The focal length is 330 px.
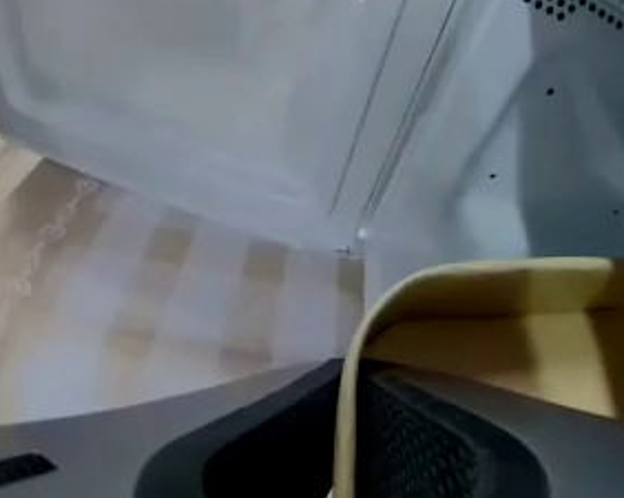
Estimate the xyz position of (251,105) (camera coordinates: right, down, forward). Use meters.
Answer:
(-0.036, -0.079, 0.175)

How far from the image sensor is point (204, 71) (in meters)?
0.165

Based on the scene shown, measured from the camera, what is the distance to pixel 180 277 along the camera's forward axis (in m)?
0.229

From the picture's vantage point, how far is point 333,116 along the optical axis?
0.166m

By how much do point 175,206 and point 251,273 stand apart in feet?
0.265

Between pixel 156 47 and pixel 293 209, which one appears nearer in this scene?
pixel 156 47

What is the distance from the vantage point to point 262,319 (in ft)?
0.739

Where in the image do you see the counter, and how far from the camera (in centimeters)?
[113, 293], 21.4 centimeters

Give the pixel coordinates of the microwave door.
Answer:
(193, 9)

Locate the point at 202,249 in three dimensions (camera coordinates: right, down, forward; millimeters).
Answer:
(-79, 1, 243)

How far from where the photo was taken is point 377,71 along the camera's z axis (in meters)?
0.140

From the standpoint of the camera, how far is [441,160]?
16.9 cm

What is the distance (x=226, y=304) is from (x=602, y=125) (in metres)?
0.263

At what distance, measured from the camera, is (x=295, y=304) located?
23.4 centimetres

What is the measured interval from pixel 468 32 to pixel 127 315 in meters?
0.248

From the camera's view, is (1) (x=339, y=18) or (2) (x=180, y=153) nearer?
(1) (x=339, y=18)

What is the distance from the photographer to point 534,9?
0.307 ft

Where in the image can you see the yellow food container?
(572, 364)

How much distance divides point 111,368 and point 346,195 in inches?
7.05
